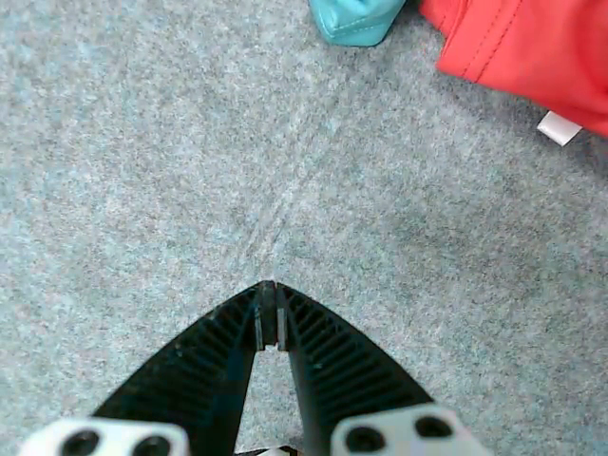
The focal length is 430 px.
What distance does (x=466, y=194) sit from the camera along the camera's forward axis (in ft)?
0.654

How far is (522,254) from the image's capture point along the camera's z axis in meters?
0.204

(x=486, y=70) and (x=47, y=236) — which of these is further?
(x=47, y=236)

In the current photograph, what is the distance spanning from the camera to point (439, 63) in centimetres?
18.0

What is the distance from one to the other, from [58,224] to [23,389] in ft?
0.297

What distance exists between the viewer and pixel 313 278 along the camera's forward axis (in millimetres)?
208

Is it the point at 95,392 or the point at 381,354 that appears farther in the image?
the point at 95,392

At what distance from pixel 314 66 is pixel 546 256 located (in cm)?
13.9

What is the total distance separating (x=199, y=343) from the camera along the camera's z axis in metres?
0.101

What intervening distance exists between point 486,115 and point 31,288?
0.230 meters

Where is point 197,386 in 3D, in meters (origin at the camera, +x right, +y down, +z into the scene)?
(-0.019, 0.033, 0.088)

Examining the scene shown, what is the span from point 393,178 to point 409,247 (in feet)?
0.111

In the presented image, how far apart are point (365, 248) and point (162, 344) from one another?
11.1cm

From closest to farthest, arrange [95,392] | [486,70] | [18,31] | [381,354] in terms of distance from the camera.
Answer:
[381,354] < [486,70] < [18,31] < [95,392]

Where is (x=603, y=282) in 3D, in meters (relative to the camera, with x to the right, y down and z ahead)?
(0.148, 0.028, 0.205)

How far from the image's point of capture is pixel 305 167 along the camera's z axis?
19.8cm

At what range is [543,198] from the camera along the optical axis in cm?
19.9

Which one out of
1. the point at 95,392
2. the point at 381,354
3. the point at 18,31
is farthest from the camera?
the point at 95,392

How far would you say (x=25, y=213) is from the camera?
0.207 meters

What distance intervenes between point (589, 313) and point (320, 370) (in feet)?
0.587

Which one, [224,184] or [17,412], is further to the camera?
[17,412]

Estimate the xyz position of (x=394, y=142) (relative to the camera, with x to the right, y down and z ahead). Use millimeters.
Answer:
(46, -37, 196)

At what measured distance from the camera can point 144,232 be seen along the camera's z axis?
0.207m
